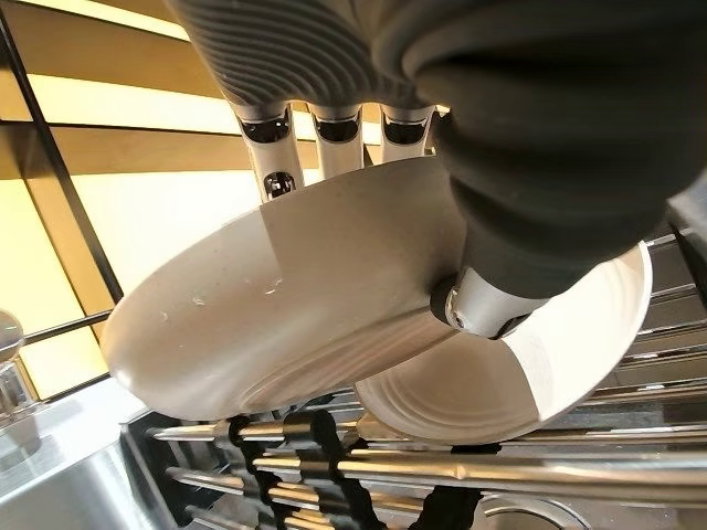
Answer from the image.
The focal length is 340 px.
### What's the depth to the point at [288, 123]? Roughly is fine.
Close to 12 centimetres.

### dist the point at [484, 483] to the point at [288, 123]? Roughly is fine.
Looks like 12 centimetres.

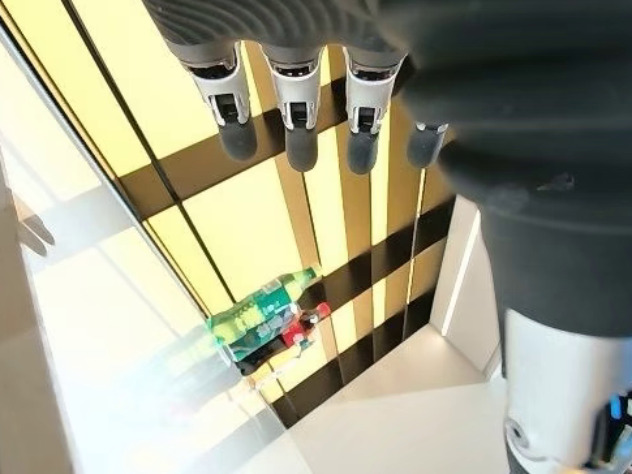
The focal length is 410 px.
### What's the depth to the point at [42, 443]? Roughly is fine.
Close to 9 centimetres.

### dist the point at [33, 345] to the point at [42, 443]? Roughly is fine.
Looks like 3 centimetres.

